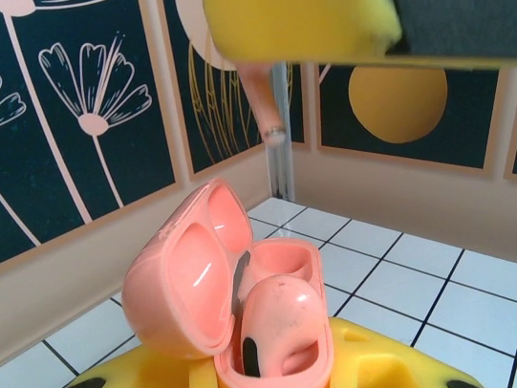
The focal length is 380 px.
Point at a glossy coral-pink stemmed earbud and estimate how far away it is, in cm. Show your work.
Location: (284, 310)
Edge pixels: (284, 275), (284, 361)
Apparent size = 361 - 275 = 86 px
Real size ≈ 1.5 cm
Depth = focal length · real size / apparent size = 380 · 1.5 / 86 = 6.6 cm
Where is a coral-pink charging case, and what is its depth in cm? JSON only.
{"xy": [190, 252], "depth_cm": 7.3}
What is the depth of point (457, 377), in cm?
6.2
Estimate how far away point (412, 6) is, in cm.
5.6
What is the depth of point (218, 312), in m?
0.070
